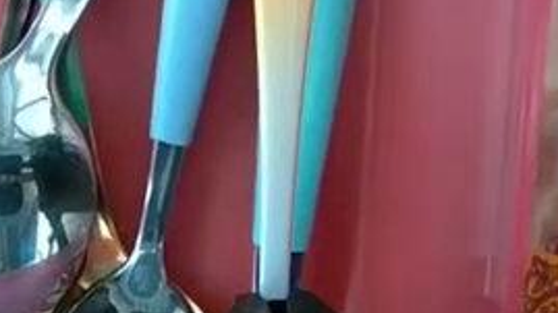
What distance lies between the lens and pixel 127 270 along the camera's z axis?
0.405ft

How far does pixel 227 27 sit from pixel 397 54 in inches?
1.30

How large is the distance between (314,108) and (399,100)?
0.094ft

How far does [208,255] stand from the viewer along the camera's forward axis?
0.129 metres

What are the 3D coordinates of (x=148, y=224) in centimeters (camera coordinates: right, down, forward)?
(-2.5, 1.3, 12.3)

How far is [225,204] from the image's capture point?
0.129m

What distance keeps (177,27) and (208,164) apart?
1.05 inches

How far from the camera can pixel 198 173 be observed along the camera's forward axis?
12.8 centimetres

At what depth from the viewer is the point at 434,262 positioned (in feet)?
0.443

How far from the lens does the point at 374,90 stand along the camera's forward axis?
13.3 centimetres

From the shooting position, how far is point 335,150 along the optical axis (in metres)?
0.133

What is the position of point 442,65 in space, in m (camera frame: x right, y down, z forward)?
(0.031, -0.017, 0.133)

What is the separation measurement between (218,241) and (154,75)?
0.112 ft

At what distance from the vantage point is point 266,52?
0.327 feet

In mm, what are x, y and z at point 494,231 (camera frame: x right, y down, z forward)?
(41, 15, 135)

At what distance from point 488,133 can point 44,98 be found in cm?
8.3

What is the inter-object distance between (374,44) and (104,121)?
5.4 cm

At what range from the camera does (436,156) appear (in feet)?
0.440
